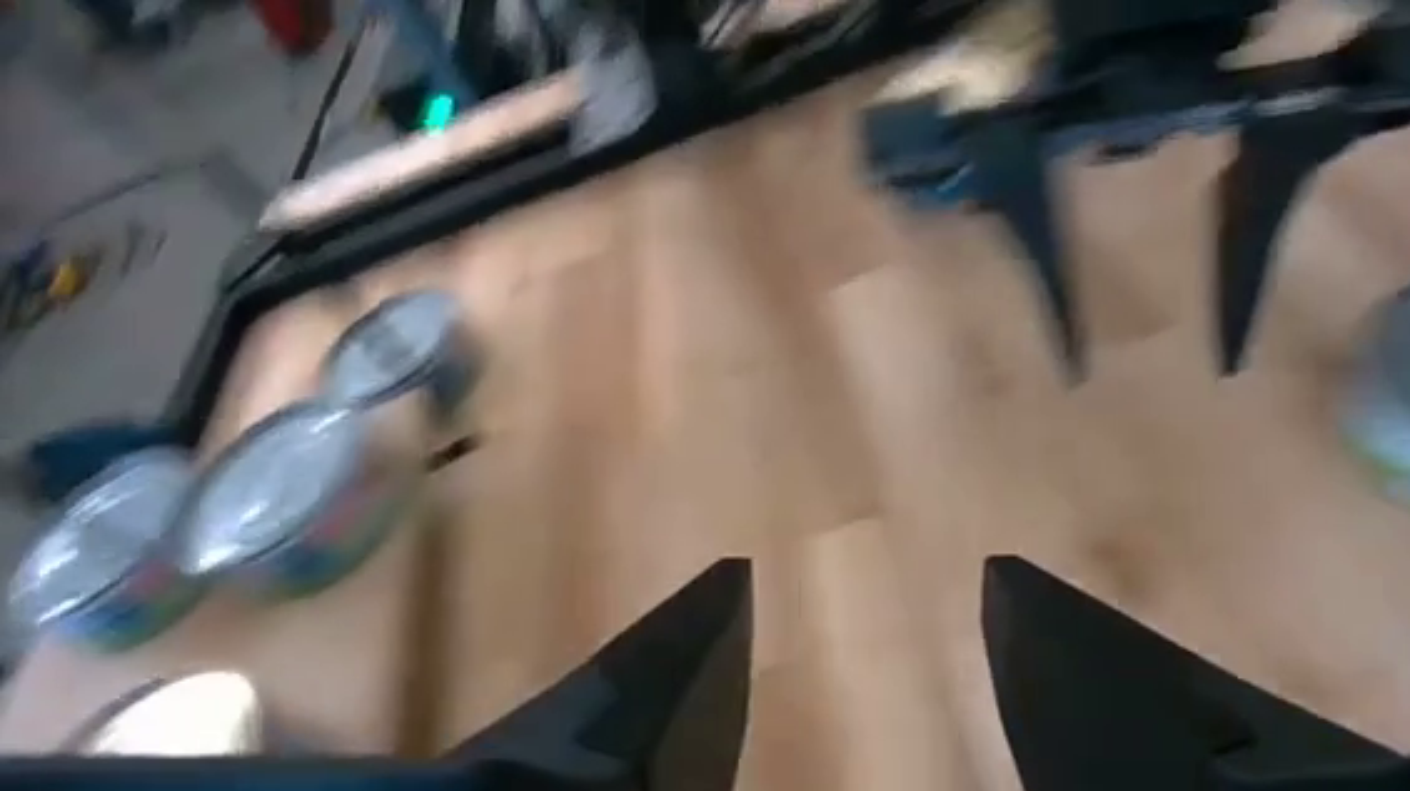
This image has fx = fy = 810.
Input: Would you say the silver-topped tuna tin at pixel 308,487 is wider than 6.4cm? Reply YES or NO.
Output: YES
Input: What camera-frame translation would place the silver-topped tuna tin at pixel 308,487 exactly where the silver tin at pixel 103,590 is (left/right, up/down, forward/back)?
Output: left: 8.6cm, down: 4.2cm, forward: 0.3cm
